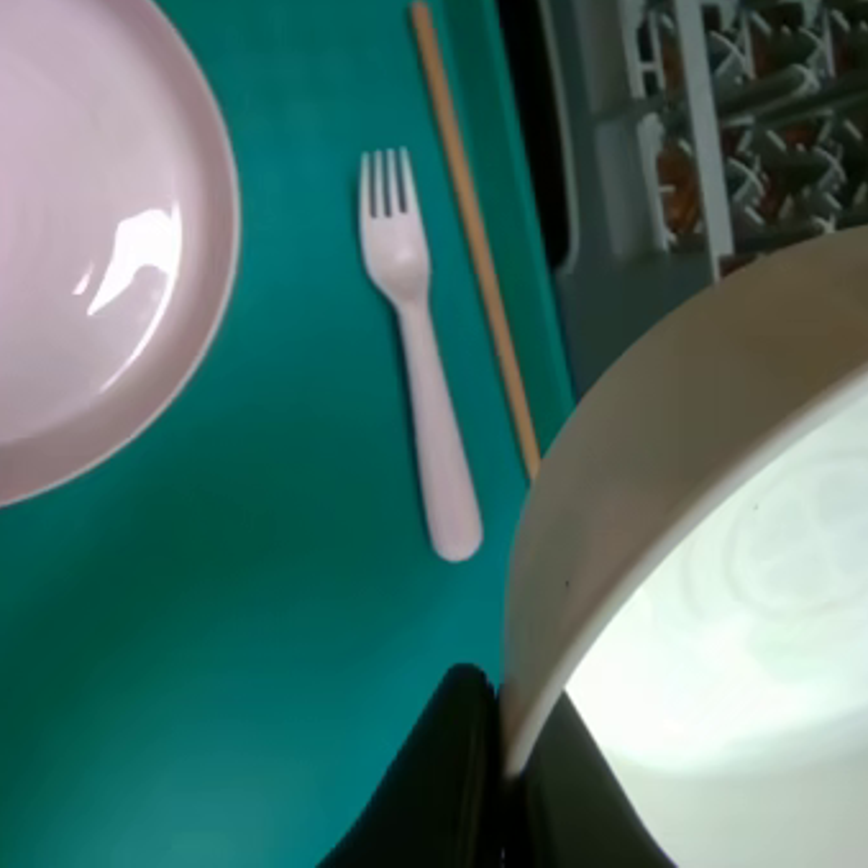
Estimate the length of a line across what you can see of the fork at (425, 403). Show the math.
True size ≈ 16.0 cm
Endpoints: (375, 152), (457, 558)
Apparent size = √((457 - 375)² + (558 - 152)²) = 414 px
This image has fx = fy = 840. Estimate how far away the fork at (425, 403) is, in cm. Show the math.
Distance = focal length · true size / apparent size = 840 · 16.0 / 414 = 32.5 cm
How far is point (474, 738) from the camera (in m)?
0.074
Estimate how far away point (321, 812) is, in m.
0.322
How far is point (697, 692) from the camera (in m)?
0.135
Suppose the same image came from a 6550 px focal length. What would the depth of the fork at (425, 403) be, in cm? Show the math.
Distance = focal length · true size / apparent size = 6550 · 16.0 / 414 = 253.1 cm
